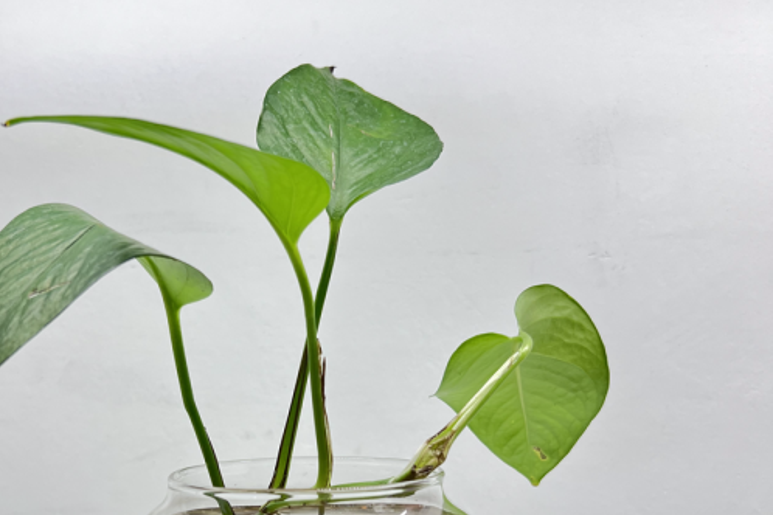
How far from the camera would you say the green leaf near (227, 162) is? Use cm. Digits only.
35.8
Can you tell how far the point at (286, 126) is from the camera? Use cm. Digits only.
42.2
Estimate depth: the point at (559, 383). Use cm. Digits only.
46.8
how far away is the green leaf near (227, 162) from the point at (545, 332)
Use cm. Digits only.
16.0
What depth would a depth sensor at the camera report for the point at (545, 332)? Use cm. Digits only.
46.0
